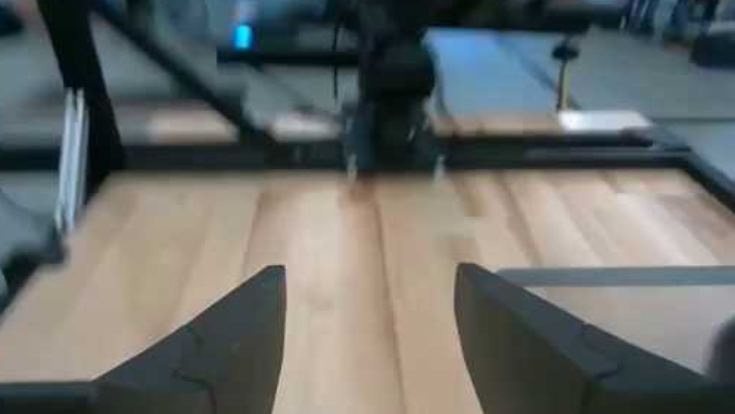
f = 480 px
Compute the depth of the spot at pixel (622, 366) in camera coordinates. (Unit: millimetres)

65 millimetres or so.

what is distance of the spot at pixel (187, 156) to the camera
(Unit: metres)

Around 0.589 metres.

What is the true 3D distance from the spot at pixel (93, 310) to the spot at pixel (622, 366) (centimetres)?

They're about 42.9 centimetres apart.

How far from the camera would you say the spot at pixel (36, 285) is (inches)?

Approximately 16.3 inches.

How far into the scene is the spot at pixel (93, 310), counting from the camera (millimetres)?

The depth is 392 millimetres.

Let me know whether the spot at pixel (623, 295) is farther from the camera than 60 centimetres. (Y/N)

N.

